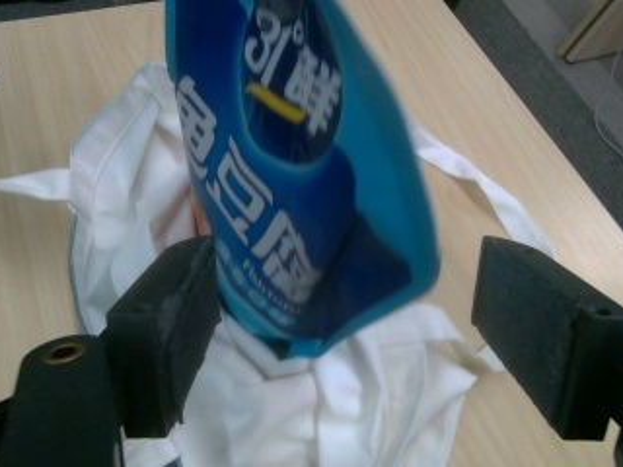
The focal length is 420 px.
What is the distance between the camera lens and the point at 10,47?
382mm

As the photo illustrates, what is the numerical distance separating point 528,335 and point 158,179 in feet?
0.945

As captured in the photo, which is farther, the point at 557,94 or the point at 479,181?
the point at 557,94

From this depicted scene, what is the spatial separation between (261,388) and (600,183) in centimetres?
142.7

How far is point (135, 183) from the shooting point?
31.4 centimetres

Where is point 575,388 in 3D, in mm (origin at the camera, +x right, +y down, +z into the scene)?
(43, 25, 69)

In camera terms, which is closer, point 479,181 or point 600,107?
point 479,181

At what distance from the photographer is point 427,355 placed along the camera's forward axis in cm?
26.7

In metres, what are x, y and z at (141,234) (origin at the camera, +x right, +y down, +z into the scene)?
(-0.106, 0.001, 0.261)

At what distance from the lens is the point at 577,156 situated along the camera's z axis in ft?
4.412

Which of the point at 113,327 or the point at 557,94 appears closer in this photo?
the point at 113,327

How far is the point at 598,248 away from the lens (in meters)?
0.389

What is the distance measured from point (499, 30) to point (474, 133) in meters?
1.414

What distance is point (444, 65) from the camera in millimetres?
467

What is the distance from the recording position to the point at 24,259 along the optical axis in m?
0.300

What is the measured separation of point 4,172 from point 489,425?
1.360 feet

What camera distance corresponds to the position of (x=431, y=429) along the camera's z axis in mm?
267
